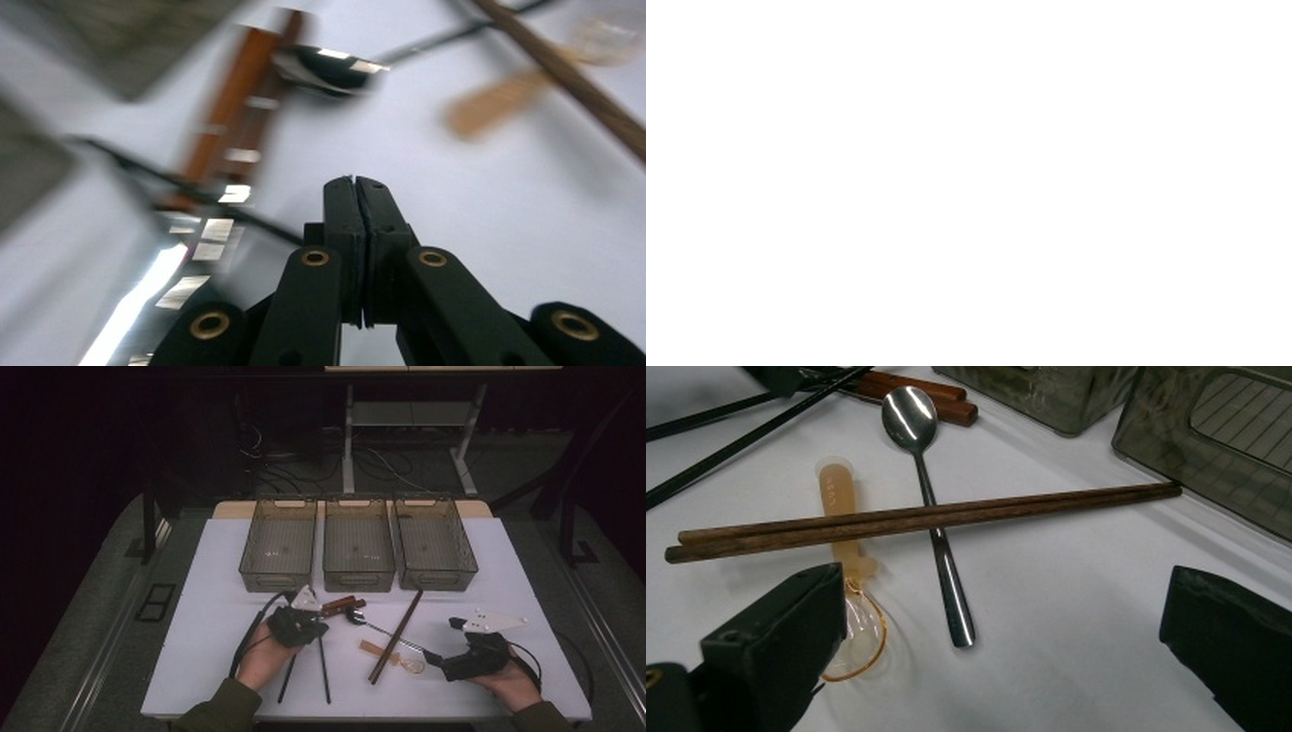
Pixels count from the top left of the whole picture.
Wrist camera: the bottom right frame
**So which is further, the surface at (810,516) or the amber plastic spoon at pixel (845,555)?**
surface at (810,516)

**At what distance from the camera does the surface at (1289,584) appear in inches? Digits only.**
5.7

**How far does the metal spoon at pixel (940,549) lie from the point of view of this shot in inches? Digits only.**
6.4

